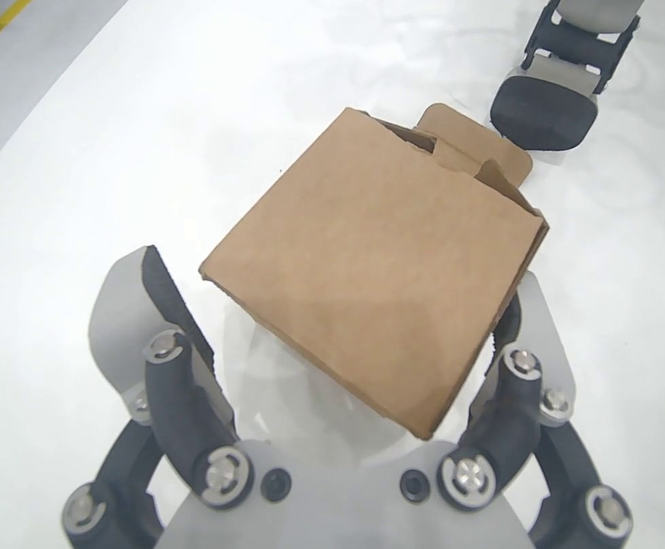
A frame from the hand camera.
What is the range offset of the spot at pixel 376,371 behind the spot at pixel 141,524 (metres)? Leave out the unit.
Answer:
0.02
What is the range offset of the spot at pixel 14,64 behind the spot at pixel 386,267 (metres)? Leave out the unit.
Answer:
1.04
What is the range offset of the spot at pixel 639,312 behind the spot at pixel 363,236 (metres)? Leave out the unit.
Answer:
0.07
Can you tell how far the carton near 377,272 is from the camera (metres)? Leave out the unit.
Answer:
0.10
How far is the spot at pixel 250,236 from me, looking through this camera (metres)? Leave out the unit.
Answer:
0.10
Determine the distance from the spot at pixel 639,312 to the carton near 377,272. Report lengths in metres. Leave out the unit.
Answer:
0.18
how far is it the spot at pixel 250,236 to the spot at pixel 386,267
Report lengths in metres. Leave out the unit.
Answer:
0.04
